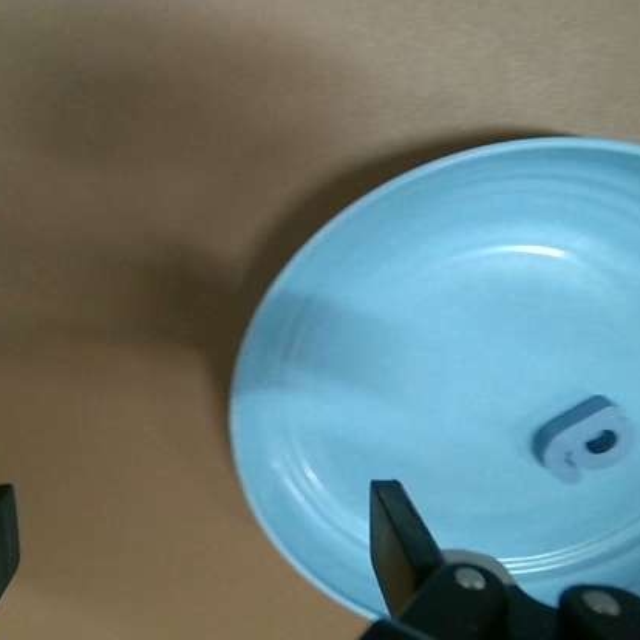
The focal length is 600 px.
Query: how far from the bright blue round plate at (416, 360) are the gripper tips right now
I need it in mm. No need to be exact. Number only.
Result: 98
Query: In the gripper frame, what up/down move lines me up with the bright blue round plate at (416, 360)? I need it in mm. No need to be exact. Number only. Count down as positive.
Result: -21
